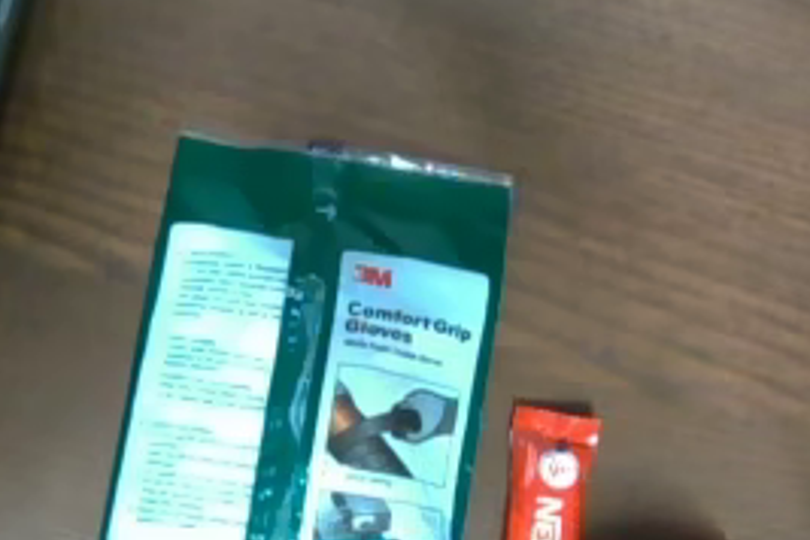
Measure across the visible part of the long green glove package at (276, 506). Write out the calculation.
Real span ≈ 12.9 cm
Edge pixels: (113, 487), (460, 528)
Span in pixels = √((460 - 113)² + (528 - 487)²) = 349 px
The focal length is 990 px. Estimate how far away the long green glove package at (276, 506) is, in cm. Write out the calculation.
Depth = focal length · real span / span in pixels = 990 · 12.9 / 349 = 36.6 cm
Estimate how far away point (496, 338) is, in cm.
39.6
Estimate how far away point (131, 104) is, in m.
0.412
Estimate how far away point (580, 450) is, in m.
0.380
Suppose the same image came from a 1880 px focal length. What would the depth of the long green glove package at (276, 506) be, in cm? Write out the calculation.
Depth = focal length · real span / span in pixels = 1880 · 12.9 / 349 = 69.5 cm
